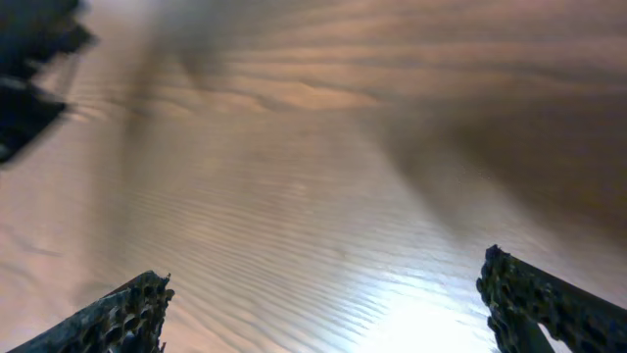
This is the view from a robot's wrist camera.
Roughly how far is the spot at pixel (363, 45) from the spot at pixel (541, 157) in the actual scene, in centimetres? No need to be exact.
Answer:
11cm
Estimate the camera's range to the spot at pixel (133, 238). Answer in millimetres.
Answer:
322mm
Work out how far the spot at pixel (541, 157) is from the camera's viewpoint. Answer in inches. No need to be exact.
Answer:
5in
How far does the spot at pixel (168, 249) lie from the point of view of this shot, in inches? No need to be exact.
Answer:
11in
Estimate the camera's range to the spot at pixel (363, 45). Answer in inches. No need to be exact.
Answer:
8in
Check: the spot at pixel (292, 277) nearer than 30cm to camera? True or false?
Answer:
true
